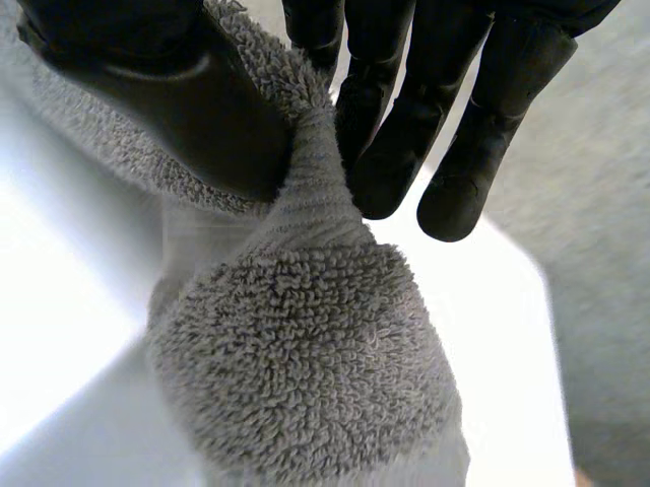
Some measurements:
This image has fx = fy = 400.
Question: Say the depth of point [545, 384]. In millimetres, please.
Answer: about 461 millimetres

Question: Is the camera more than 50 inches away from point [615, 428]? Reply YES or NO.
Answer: NO

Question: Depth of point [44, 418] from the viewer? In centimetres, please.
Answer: about 19.5 centimetres

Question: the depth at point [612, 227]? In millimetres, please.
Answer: about 659 millimetres

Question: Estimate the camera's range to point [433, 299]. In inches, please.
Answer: about 17.2 inches

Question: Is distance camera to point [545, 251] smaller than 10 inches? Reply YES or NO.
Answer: NO

